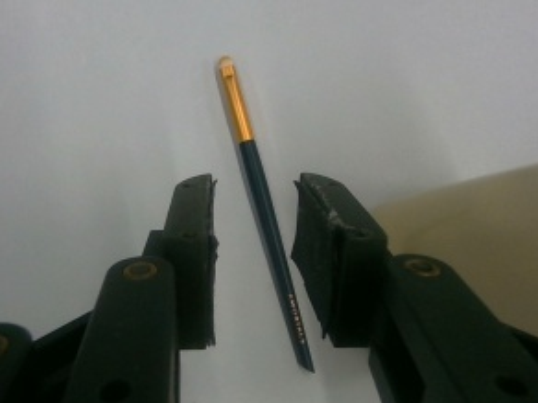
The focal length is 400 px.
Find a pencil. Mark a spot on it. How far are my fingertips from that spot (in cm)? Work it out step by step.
Where the fingertips would meet: at (259, 243), depth ≈ 11.2 cm
Pencil: at (262, 194), depth ≈ 18.4 cm
Ahead = object depth - fingertip depth = 18.4 - 11.2 = 7.2 cm
Right of the fingertips ≈ 0.7 cm
Down from the fingertips ≈ -1.9 cm
Straight-line distance = √(ahead² + right² + down²) = √(7.2² + 0.7² + (-1.9)²) = 7.5 cm
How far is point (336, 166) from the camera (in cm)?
19.9
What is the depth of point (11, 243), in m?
0.160
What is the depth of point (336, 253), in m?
0.077
